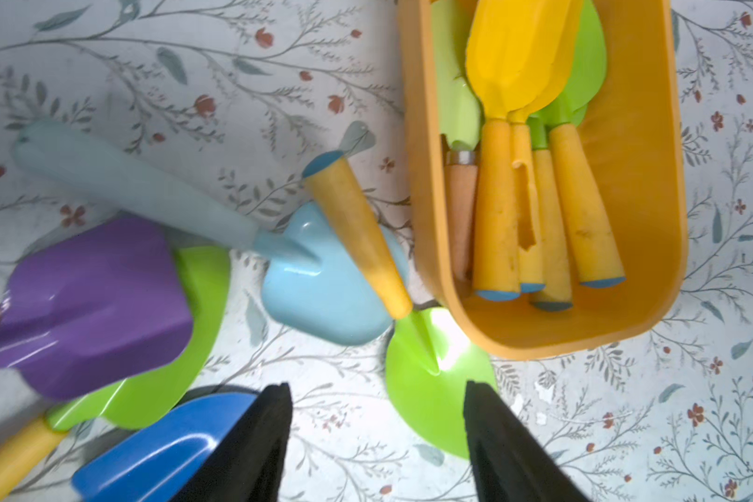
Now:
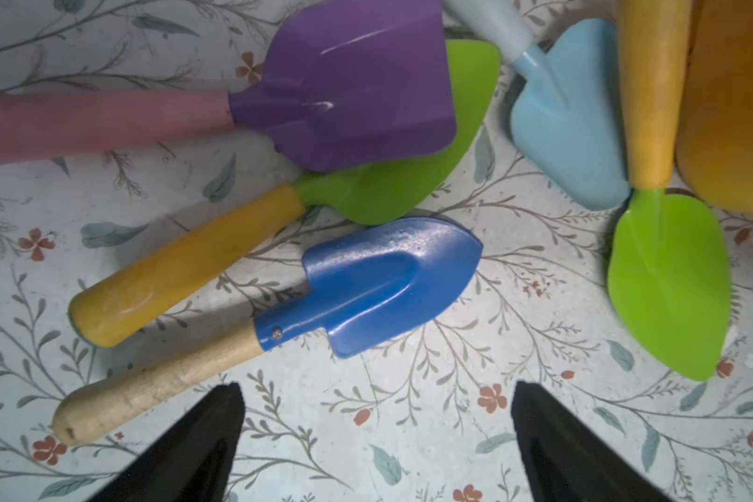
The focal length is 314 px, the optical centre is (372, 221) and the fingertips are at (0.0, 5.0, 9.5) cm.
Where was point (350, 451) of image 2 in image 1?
out of view
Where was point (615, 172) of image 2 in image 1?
[377, 303]
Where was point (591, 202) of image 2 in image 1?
[357, 338]
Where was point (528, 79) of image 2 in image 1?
[270, 257]
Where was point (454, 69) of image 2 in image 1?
[191, 271]
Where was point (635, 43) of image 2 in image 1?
[336, 224]
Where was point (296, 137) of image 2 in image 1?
[46, 365]
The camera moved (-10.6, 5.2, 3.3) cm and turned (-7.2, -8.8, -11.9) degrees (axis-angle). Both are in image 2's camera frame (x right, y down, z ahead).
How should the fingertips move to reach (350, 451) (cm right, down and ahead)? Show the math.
Same point in image 1: out of view, so can't triangulate
Estimated depth ≈ 17.9 cm
Right of the camera ≈ -1.2 cm
Down from the camera ≈ 12.3 cm
From the fingertips = (right, down, depth) − fingertips = (-1.2, 12.3, 17.9) − (0.0, 5.0, 9.5) = (-1.2, 7.3, 8.4) cm
Would closing now pinch that exact spot? no
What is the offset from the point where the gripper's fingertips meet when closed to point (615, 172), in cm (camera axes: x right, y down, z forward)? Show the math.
Same point in image 1: (377, 303)
Lens distortion: small
Corrected for the turn = (377, 303) rotated by (7.2, 8.8, 11.9) degrees = (412, 267)
Shift in x = 412 − 615 = -203 px
Pixels from centre = 412 − 372 = 40 px
Depth = (focal length × move right − pixels from centre × move ahead) / shift = (314 × (-10.6) − 40 × 3.3) / (-203) = (-3328.4 − 132) / (-203) = -3460.4 / (-203) = 17.0 cm
Right of the camera ≈ 13.2 cm
Down from the camera ≈ -2.5 cm
From the fingertips = (right, down, depth) − fingertips = (13.2, -2.5, 17.0) − (0.0, 5.0, 9.5) = (13.2, -7.5, 7.5) cm
Would closing now pinch that exact spot? no
